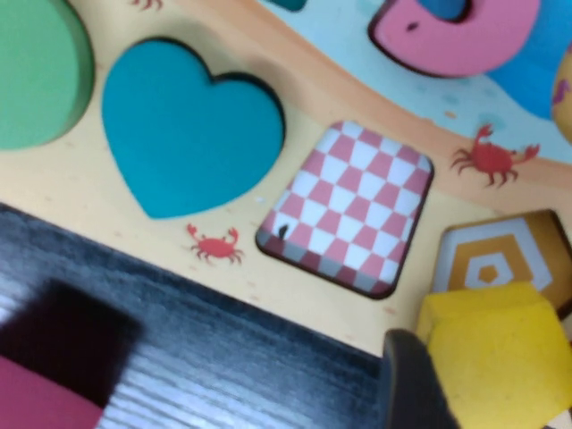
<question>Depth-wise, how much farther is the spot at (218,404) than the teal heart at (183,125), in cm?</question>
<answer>3.5 cm</answer>
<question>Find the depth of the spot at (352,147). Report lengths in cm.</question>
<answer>10.9 cm</answer>
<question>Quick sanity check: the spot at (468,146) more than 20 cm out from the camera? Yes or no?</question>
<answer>no</answer>
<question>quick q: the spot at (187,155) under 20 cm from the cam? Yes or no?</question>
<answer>yes</answer>
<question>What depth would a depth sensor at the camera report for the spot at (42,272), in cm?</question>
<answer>12.6 cm</answer>
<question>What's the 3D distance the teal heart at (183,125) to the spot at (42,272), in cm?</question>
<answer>5.3 cm</answer>
